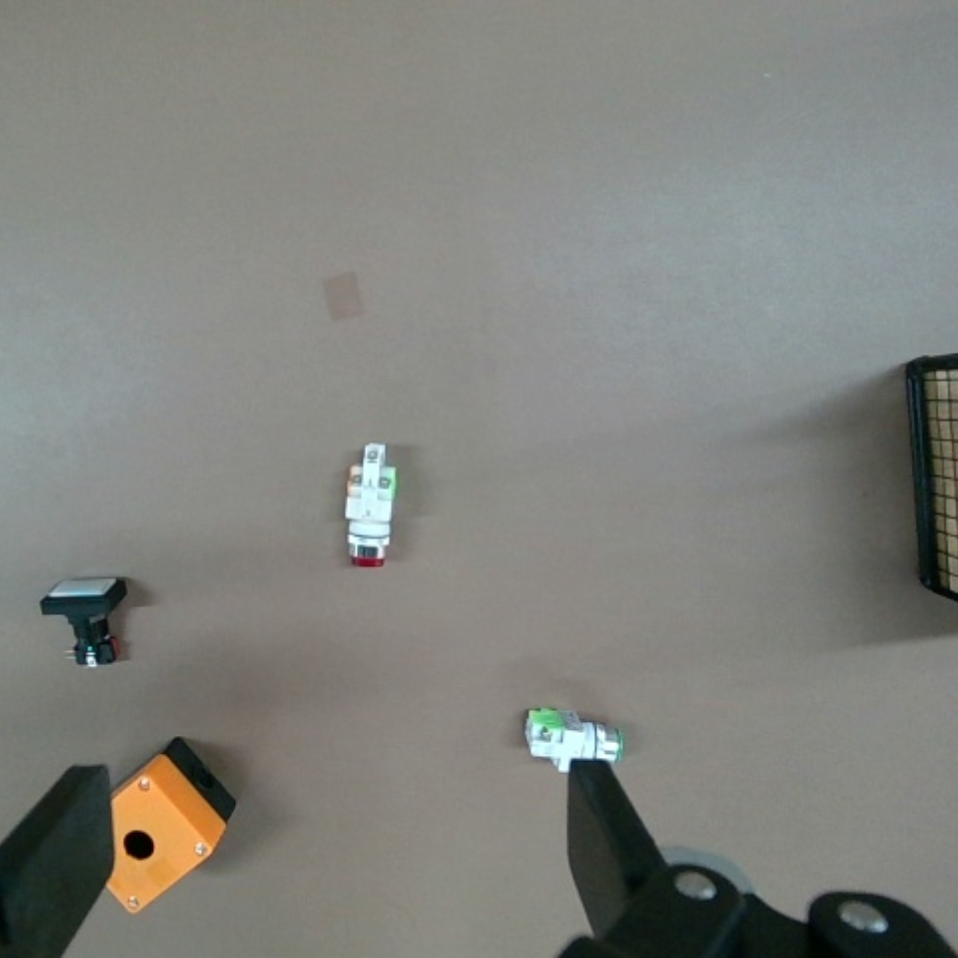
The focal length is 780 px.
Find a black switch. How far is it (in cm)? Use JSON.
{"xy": [84, 605], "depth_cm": 53.4}
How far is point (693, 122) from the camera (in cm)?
50.1
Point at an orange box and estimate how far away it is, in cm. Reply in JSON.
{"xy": [164, 825], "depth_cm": 51.2}
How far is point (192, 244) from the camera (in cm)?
53.2
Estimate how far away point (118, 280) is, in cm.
53.8
